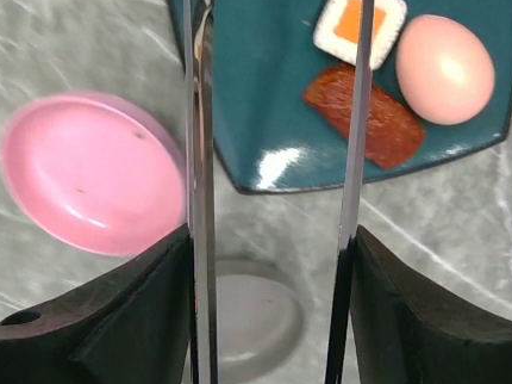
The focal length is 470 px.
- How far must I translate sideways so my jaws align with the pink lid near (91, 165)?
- left by 12.2 cm
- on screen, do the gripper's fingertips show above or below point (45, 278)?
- above
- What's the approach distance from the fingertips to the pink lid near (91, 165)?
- about 11.4 cm
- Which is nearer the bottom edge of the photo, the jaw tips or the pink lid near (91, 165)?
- the jaw tips
